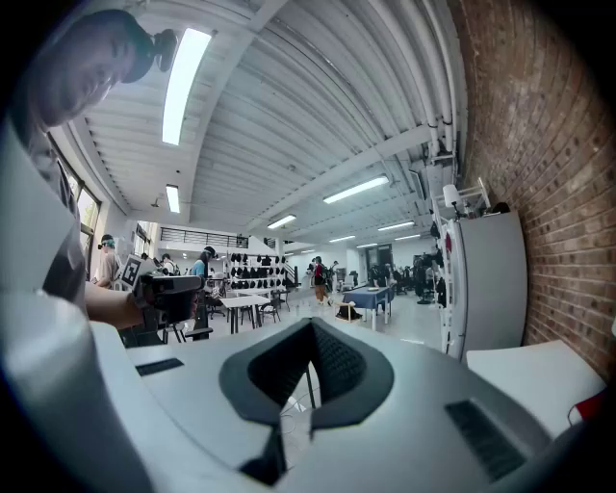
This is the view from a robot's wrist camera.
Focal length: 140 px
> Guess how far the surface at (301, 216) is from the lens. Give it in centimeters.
456.5
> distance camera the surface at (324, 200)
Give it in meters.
2.731
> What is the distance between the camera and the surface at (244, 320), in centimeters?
324.2
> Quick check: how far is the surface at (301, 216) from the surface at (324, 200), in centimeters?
191.7
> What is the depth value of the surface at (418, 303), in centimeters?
363.5
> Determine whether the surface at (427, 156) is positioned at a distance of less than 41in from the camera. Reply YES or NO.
NO
